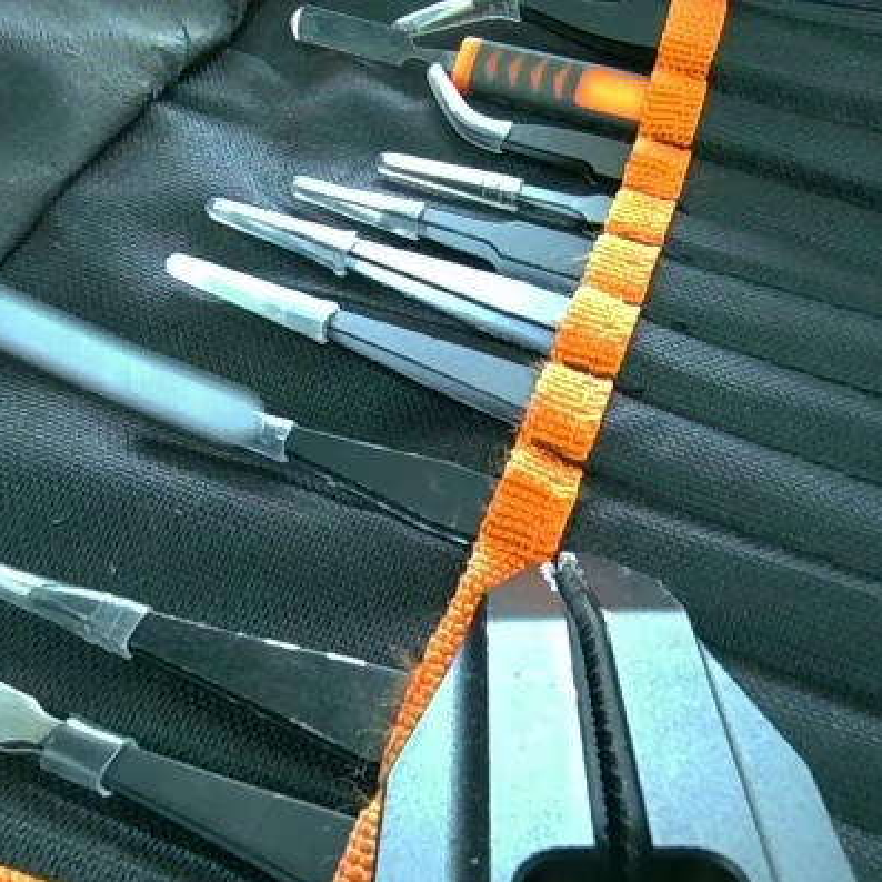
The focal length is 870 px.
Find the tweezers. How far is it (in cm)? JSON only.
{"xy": [547, 256], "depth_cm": 13.5}
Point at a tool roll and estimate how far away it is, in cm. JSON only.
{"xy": [794, 389], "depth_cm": 12.5}
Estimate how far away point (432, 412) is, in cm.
12.3
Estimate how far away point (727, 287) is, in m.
0.136
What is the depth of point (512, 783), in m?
0.062
